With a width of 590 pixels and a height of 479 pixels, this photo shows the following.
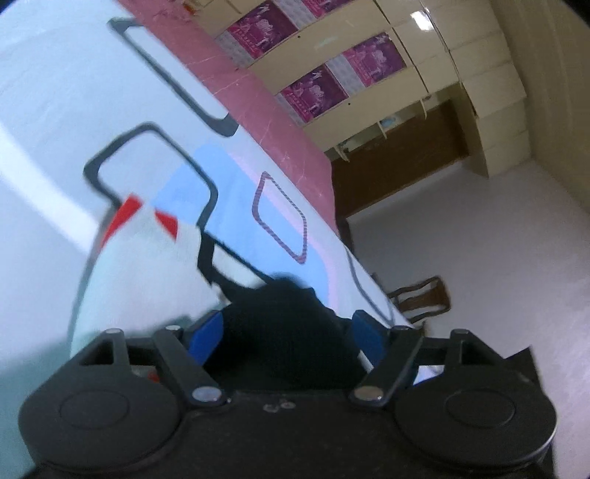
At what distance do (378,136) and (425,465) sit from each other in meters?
3.056

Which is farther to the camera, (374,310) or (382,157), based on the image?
(382,157)

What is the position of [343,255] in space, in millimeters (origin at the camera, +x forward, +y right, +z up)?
(496, 97, -10)

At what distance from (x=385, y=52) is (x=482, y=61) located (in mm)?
960

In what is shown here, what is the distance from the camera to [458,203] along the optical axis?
2582 mm

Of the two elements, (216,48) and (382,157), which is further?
(382,157)

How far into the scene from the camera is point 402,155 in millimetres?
2816

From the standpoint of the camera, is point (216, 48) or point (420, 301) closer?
point (216, 48)

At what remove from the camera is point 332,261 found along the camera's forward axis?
0.437m

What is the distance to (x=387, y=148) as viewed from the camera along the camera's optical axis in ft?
9.088

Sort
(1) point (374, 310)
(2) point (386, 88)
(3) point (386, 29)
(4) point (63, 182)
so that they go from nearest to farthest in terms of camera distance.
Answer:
1. (4) point (63, 182)
2. (1) point (374, 310)
3. (3) point (386, 29)
4. (2) point (386, 88)

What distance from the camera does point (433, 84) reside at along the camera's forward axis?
1.848 meters

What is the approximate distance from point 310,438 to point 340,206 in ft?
11.212

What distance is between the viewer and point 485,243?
2.126 m

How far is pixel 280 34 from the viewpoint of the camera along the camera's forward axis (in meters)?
1.643

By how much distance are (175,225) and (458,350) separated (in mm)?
179

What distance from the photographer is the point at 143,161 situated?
0.182 m

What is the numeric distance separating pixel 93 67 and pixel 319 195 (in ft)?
4.160

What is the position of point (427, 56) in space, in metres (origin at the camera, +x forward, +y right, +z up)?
(1.662, 1.149, 1.633)

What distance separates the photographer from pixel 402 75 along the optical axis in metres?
1.837

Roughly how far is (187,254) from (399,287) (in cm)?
262.7

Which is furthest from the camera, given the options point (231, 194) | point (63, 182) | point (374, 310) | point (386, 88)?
point (386, 88)

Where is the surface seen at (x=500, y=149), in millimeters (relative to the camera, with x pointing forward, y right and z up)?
(2185, 2281, 1101)
